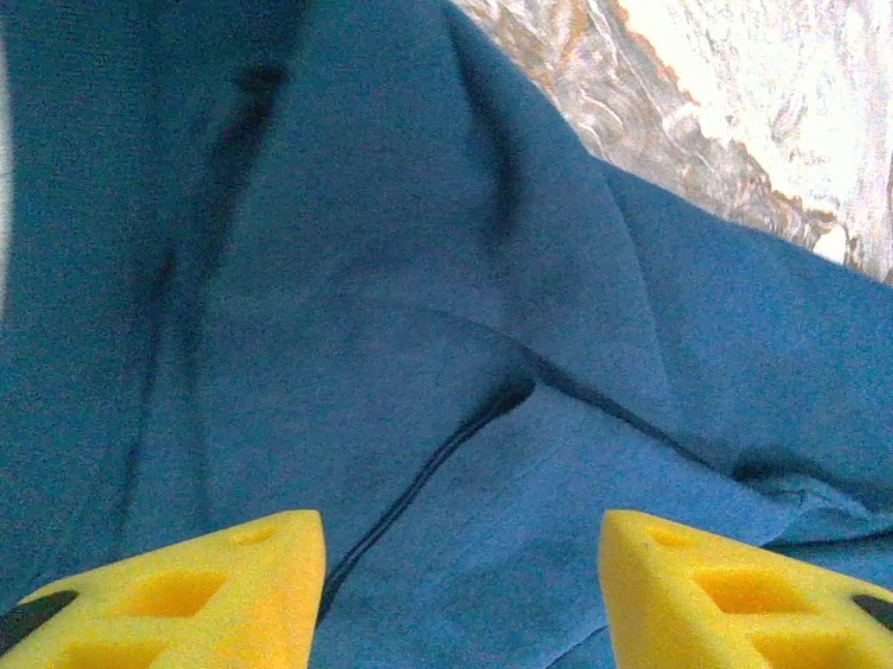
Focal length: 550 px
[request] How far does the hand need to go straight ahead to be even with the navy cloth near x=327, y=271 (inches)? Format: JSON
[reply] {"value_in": 1.9}
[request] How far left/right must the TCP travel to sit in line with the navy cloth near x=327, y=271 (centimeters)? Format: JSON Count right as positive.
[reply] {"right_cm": -3.0}
